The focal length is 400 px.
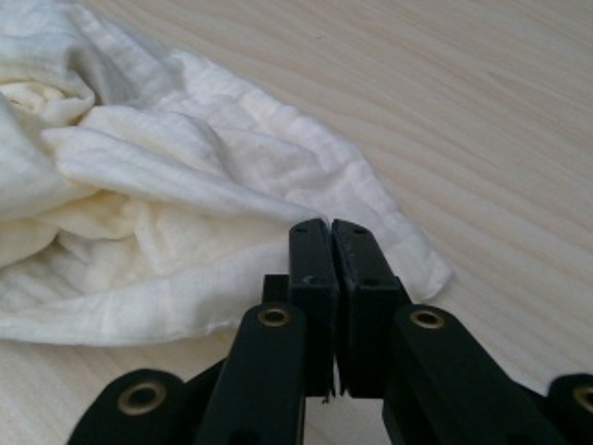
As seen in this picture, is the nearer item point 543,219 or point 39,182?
point 39,182

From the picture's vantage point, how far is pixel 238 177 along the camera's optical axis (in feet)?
0.46

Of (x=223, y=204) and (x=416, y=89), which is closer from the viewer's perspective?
(x=223, y=204)

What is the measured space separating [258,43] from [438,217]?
12.5cm

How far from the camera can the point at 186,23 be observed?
0.21m

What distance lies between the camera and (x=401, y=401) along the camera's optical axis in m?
0.07

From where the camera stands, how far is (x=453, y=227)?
6.03 inches

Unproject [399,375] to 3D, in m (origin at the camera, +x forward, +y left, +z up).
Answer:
(0.068, -0.017, -0.026)

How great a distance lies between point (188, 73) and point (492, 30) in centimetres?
16.5

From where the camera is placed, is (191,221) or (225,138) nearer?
(191,221)

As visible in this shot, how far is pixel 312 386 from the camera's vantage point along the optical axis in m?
0.07

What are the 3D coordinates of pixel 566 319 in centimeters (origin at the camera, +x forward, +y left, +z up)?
(13.7, -9.0, -3.3)

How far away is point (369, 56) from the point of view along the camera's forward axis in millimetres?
203

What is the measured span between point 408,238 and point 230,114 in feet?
0.28

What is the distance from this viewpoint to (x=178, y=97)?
6.64 inches

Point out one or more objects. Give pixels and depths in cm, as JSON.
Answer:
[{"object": "cloth", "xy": [125, 214], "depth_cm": 11.1}]

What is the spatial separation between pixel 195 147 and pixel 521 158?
0.452 feet

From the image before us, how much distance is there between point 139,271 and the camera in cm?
11.3
